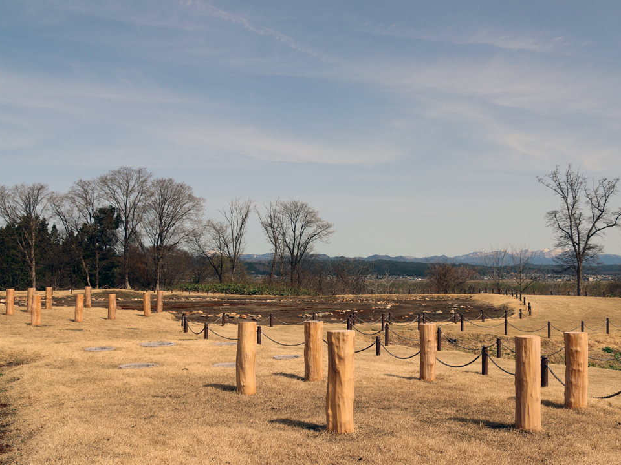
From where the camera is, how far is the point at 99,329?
17.7 metres

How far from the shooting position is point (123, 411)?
23.5 ft

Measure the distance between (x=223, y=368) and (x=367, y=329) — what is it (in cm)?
1148

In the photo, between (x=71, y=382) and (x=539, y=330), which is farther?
(x=539, y=330)

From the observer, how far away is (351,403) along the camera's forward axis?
6122 millimetres

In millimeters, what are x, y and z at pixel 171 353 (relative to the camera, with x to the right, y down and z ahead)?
(-3696, 3236, 12541)

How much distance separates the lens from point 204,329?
54.7ft

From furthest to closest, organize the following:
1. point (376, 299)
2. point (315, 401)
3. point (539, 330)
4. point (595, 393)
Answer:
point (376, 299)
point (539, 330)
point (595, 393)
point (315, 401)

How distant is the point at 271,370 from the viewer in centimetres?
1057

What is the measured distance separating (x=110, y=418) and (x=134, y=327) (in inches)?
520

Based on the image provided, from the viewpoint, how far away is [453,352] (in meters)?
16.0

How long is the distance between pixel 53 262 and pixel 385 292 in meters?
39.7

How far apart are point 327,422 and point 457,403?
9.38ft

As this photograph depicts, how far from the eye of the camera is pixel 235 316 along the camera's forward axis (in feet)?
83.5

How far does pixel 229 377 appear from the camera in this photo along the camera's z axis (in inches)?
383

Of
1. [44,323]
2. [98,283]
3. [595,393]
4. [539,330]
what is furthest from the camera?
[98,283]

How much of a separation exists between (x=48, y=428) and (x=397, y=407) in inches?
200

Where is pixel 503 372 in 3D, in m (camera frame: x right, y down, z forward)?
(4.82, 3.51, 11.56)

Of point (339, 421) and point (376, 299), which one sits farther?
point (376, 299)

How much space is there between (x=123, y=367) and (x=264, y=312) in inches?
716

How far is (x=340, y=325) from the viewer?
22.9 meters

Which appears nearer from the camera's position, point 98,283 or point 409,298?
point 409,298

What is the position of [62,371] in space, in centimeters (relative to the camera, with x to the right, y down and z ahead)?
(-525, 294, 1002)
